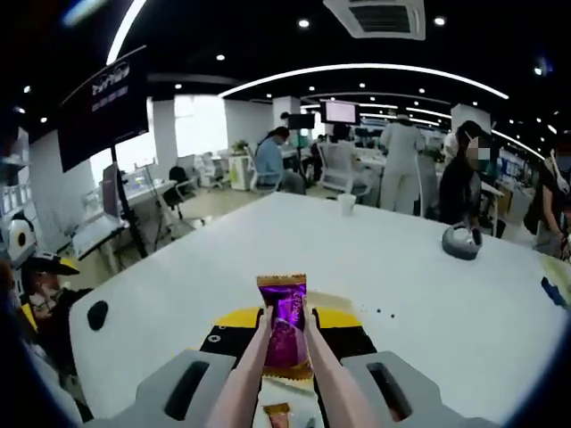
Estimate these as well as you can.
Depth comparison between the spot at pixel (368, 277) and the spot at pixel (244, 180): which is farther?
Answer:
The spot at pixel (244, 180)
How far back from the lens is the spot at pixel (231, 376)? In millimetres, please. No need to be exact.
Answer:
44 mm
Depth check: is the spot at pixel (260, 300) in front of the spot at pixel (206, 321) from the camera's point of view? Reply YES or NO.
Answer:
NO
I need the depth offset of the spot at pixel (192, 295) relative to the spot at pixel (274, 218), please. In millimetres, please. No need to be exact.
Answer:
-389 mm
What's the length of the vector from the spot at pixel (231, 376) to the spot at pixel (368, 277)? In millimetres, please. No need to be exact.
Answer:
450 mm
